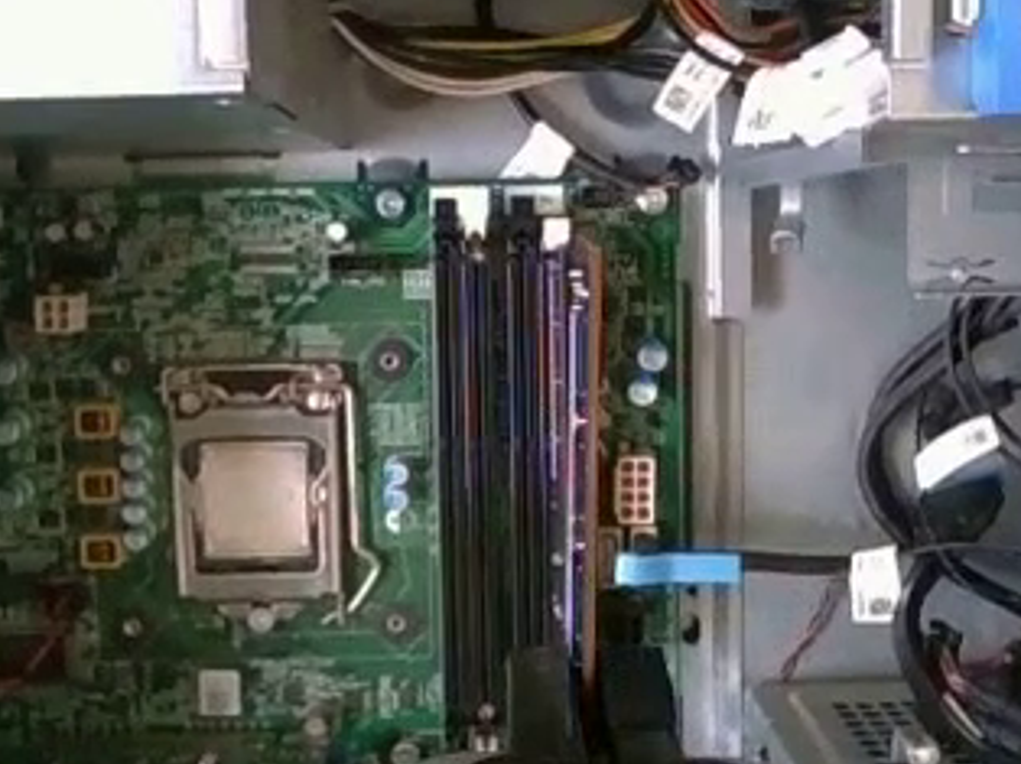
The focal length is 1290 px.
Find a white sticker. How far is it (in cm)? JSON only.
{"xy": [973, 437], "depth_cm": 33.5}
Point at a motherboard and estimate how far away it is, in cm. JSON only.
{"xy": [147, 460], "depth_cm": 36.1}
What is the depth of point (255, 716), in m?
0.369
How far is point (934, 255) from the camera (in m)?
0.315
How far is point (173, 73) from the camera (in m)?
0.212
